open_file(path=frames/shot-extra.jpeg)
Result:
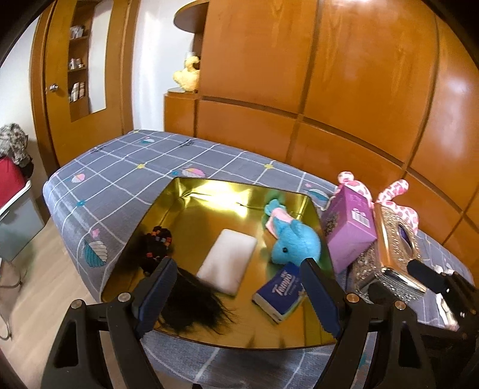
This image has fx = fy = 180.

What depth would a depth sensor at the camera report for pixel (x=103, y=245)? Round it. Approximately 26 centimetres
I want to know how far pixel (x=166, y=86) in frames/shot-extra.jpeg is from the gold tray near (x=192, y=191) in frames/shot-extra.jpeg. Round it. Approximately 137 centimetres
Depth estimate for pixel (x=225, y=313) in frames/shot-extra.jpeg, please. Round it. Approximately 21 centimetres
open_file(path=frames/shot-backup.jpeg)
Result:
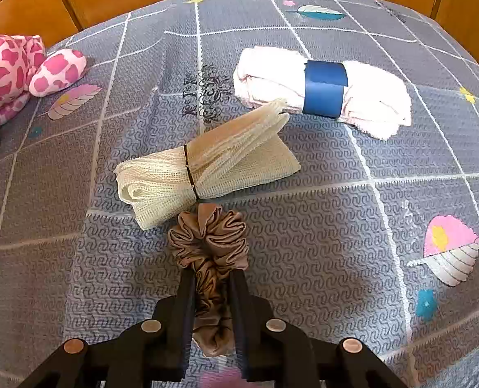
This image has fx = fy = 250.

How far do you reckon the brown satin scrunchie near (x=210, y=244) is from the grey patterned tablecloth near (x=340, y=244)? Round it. Approximately 7 centimetres
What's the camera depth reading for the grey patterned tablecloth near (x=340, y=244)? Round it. Approximately 13 centimetres
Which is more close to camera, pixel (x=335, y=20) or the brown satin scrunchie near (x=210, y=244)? The brown satin scrunchie near (x=210, y=244)
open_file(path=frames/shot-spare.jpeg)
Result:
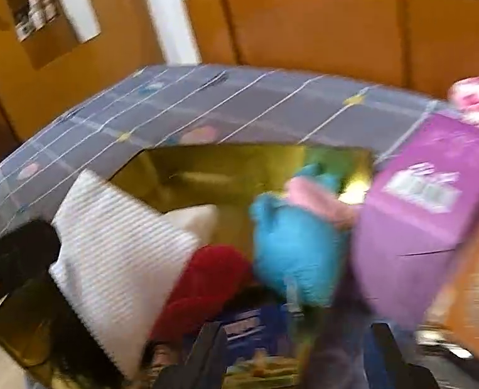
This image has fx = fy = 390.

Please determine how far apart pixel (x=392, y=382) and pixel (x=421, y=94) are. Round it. Approximately 49 centimetres
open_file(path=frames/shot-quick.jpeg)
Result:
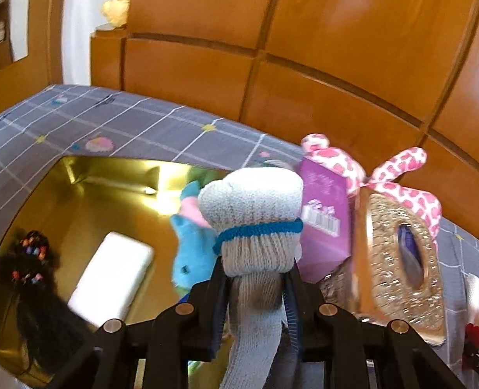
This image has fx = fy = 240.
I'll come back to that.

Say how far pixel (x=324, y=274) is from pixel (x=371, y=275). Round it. Approximately 5 centimetres
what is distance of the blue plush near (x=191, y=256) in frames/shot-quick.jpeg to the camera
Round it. Approximately 19 centimetres
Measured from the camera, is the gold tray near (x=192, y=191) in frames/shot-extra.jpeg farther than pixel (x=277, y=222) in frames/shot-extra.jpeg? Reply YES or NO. YES
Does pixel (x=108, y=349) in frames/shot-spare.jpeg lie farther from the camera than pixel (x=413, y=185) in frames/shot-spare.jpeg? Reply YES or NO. YES
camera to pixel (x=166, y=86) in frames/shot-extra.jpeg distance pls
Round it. Approximately 120 centimetres
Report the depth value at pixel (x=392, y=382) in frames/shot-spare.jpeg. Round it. Approximately 8 centimetres
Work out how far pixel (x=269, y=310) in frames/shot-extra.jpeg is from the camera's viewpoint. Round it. Approximately 20 centimetres
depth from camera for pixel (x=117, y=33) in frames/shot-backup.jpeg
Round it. Approximately 27 centimetres
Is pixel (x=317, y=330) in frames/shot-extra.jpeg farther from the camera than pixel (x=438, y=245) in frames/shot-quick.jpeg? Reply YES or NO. NO
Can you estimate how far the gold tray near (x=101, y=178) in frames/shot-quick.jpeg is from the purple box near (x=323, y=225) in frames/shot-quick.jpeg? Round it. Approximately 30 centimetres
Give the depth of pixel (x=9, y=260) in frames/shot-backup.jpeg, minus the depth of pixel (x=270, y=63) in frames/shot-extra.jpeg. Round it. -29 centimetres
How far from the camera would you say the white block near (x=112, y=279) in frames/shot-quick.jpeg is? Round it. Approximately 20 centimetres
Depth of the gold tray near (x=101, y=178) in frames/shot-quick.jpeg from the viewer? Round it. Approximately 31 centimetres
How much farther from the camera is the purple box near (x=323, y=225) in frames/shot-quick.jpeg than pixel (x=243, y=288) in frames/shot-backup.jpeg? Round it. 9 centimetres
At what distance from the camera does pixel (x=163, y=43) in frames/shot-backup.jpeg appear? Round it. Approximately 24 centimetres
